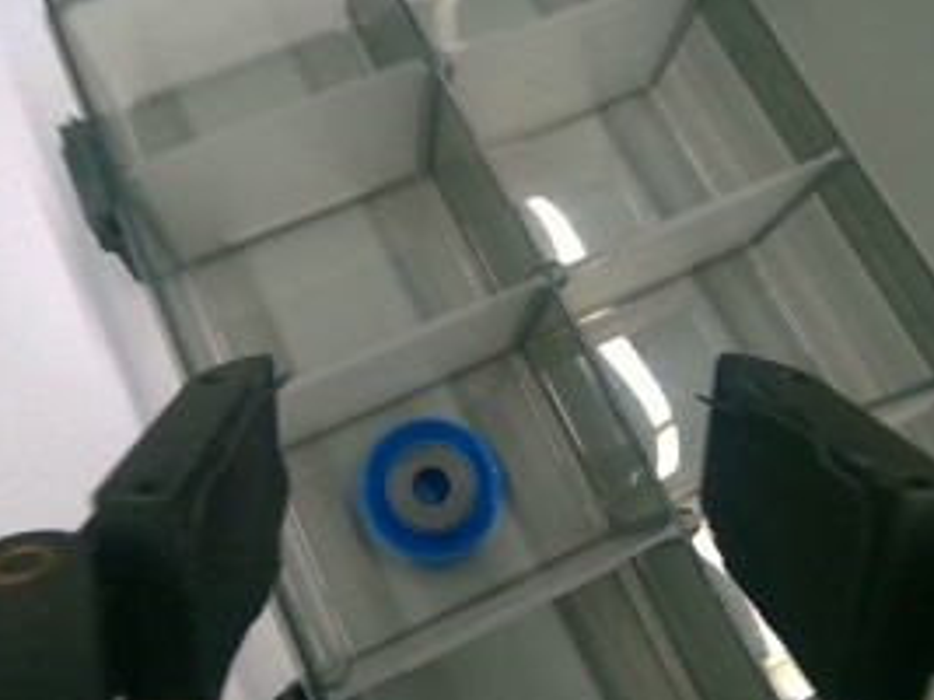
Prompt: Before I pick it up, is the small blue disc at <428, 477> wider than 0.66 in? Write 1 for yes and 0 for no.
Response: 1

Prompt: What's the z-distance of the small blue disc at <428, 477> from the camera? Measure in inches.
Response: 6.4

